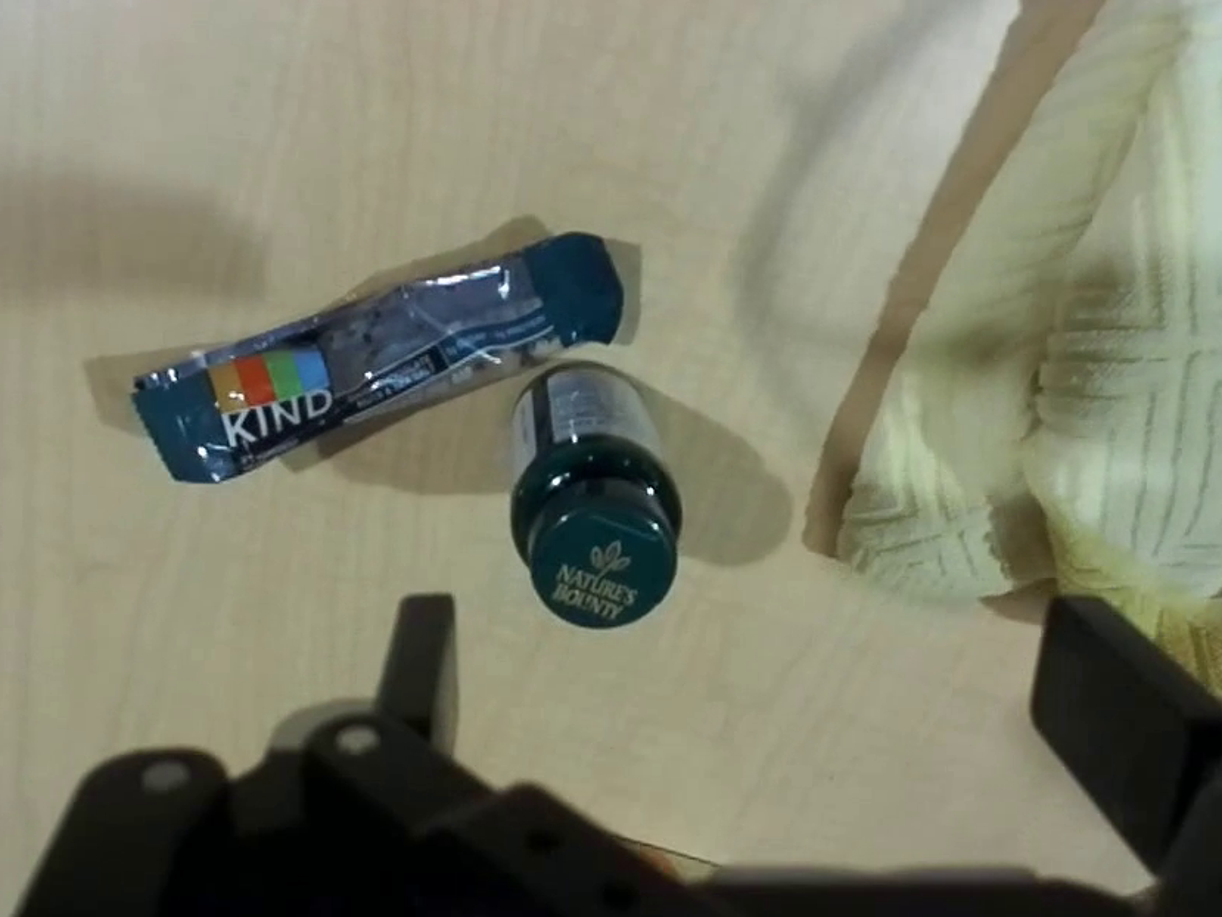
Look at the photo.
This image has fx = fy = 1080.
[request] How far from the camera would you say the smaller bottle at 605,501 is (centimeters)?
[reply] roughly 28.1 cm
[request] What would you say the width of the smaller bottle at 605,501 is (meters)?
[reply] roughly 0.047 m
